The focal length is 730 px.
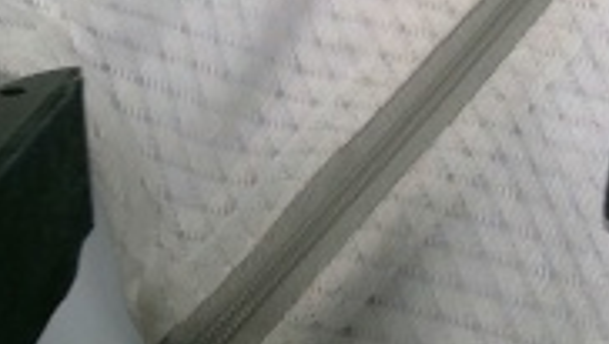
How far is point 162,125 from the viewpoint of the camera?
0.484 feet

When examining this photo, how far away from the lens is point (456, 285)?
14.1cm

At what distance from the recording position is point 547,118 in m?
0.147

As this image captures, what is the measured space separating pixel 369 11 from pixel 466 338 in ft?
0.221

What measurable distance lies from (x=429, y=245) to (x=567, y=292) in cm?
2.7

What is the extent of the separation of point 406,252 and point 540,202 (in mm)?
28

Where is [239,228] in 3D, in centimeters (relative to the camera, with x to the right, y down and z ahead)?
(-1.3, 1.1, 14.4)

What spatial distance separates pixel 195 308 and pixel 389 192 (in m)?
0.044

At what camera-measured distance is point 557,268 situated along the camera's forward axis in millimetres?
142

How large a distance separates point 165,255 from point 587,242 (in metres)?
0.082

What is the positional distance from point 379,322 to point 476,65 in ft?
0.181

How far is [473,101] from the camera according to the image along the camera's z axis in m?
0.147

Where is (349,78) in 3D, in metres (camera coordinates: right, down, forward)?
(0.009, -0.019, 0.146)

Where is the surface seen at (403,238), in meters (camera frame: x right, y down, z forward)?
(0.019, 0.013, 0.142)

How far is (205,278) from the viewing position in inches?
5.59

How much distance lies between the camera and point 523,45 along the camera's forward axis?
14.9 cm

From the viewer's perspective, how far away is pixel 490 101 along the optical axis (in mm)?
147

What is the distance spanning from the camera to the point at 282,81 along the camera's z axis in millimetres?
146
